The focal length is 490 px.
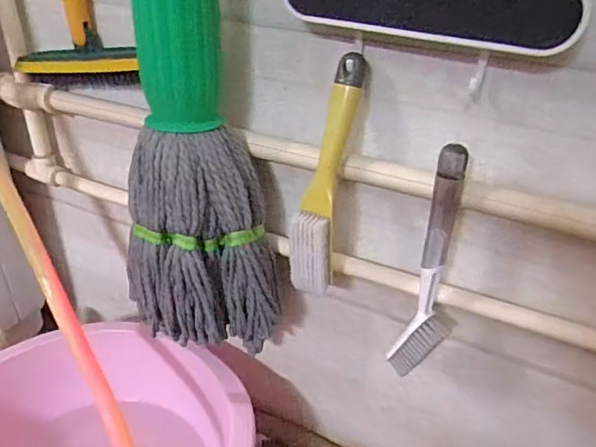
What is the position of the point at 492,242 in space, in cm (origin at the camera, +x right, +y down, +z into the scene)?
(18.7, 1.8, 47.4)

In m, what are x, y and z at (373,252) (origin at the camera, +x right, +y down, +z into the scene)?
(0.082, 0.032, 0.537)

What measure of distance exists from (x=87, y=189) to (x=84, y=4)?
24.3 centimetres

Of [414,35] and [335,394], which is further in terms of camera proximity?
[335,394]

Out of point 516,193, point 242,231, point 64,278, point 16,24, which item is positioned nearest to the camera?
point 516,193

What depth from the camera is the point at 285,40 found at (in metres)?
0.47

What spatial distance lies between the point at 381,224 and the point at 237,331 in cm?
19.9

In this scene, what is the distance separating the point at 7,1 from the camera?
59.1 cm

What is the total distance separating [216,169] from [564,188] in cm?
31.1

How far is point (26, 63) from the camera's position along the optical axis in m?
0.60

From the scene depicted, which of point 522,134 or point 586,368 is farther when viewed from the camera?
point 586,368

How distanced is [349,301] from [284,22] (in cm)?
32.5

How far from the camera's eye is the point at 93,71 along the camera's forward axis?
23.71 inches

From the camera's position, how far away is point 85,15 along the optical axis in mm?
552

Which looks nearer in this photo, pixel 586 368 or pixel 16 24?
pixel 586 368

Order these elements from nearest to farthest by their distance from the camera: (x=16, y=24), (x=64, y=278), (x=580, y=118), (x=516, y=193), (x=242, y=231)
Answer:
(x=580, y=118), (x=516, y=193), (x=242, y=231), (x=16, y=24), (x=64, y=278)

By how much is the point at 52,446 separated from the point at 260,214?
17.94 inches

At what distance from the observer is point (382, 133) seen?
465 mm

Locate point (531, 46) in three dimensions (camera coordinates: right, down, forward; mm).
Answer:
(169, -129, 358)

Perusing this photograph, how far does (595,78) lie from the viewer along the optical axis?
0.38 metres

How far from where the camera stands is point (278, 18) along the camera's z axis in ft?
1.52

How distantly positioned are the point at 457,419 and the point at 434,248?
0.931 feet

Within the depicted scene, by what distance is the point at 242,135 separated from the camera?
1.627 ft
